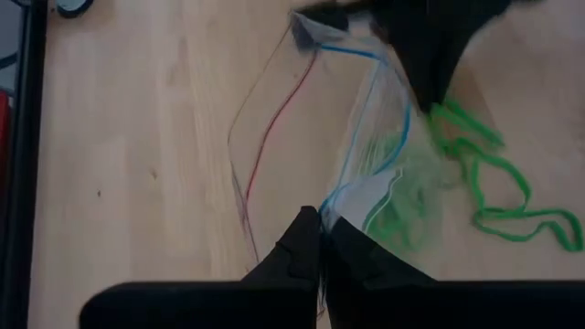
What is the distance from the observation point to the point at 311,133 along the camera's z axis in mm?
269

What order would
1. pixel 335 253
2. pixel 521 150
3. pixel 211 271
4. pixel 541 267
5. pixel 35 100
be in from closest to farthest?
1. pixel 335 253
2. pixel 541 267
3. pixel 521 150
4. pixel 211 271
5. pixel 35 100

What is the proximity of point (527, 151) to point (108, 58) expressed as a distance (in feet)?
1.468

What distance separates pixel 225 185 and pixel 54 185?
0.219m

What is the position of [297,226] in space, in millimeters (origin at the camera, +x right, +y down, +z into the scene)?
(1, 17, 86)

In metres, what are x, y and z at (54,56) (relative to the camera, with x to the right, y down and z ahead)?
(-0.322, -0.149, 0.392)

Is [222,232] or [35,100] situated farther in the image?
[35,100]

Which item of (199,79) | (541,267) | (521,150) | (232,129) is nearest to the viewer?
(541,267)

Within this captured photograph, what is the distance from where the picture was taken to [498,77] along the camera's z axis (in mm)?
238

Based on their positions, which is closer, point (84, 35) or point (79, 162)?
point (79, 162)

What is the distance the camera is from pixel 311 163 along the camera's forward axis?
26.3cm

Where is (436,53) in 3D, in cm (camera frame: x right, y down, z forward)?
(9.3, -7.4, 19.2)

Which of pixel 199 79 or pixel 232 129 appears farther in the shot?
pixel 199 79

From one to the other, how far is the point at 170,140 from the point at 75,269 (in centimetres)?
16.5

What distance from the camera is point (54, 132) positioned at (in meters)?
0.358

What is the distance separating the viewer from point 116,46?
1.198 feet

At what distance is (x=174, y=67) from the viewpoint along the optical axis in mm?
331

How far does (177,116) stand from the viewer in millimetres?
314

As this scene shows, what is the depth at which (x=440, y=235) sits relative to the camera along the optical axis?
8.76 inches

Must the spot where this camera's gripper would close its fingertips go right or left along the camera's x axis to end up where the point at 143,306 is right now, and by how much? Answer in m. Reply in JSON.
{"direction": "left", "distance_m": 0.028}

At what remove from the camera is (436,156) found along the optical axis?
0.236 m

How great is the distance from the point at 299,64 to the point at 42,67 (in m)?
0.358

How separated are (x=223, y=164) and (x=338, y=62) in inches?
5.80

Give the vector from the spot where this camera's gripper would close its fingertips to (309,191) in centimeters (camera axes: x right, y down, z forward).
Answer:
(0.3, 0.2, 14.7)

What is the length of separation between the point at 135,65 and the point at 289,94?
20.1 cm

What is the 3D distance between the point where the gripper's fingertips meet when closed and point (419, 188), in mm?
154

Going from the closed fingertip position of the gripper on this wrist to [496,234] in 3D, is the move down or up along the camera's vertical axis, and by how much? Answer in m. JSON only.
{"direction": "down", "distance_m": 0.030}
